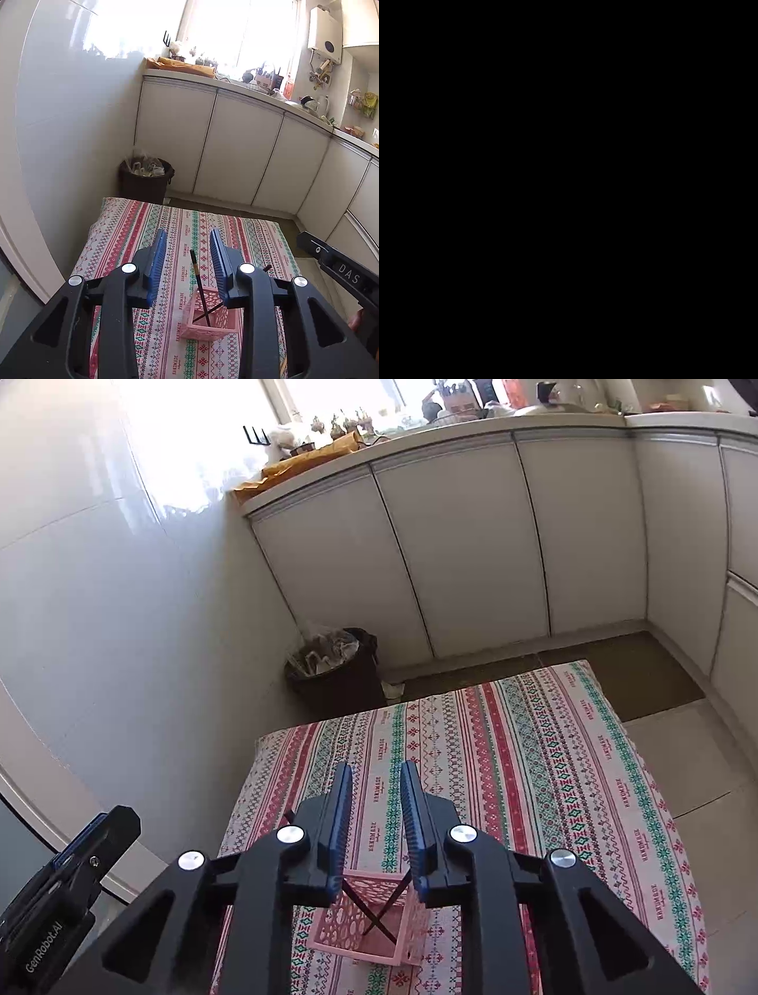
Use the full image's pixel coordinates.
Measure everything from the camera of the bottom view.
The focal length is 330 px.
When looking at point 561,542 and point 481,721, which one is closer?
point 481,721

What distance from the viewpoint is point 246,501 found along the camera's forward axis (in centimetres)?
79.0

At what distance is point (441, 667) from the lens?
1.084m

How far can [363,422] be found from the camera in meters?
1.073

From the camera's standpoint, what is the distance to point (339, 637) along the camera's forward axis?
975 mm

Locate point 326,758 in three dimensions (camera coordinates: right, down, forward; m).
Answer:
(-0.083, 0.112, 0.502)

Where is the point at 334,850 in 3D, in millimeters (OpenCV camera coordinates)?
(-11, 40, 73)

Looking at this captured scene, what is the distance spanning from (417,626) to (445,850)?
0.959 meters

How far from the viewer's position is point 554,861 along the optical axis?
0.061m

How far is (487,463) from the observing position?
2.222 ft

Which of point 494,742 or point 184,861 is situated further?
point 494,742

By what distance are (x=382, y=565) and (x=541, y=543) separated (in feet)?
1.538

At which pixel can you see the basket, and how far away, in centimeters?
[375, 919], 23.3 centimeters

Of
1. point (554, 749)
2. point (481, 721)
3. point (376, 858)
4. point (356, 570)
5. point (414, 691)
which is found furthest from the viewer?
point (414, 691)

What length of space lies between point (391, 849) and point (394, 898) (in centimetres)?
12.5

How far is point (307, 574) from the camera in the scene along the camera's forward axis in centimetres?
93.2

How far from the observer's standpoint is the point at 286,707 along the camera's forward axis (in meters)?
0.892

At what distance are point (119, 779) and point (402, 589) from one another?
84.4 centimetres
